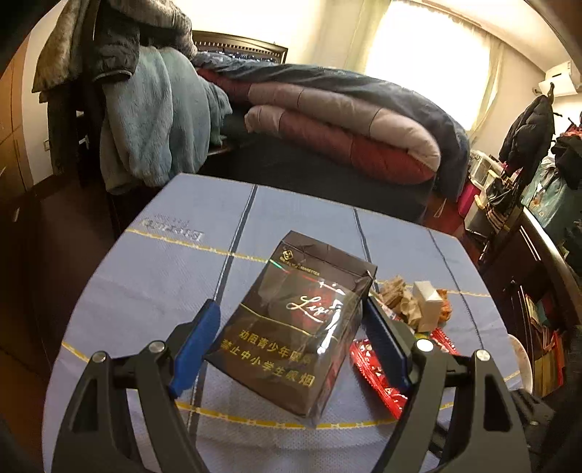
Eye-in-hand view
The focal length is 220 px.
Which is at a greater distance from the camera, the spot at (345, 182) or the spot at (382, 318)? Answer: spot at (345, 182)
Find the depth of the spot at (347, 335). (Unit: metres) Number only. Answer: 0.094
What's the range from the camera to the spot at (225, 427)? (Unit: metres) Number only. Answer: 0.111
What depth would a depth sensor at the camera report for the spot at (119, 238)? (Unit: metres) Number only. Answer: 0.208
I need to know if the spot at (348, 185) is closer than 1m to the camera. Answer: Yes
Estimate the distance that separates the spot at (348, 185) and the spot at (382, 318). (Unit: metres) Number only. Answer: 0.480
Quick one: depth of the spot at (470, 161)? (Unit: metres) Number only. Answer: 1.885
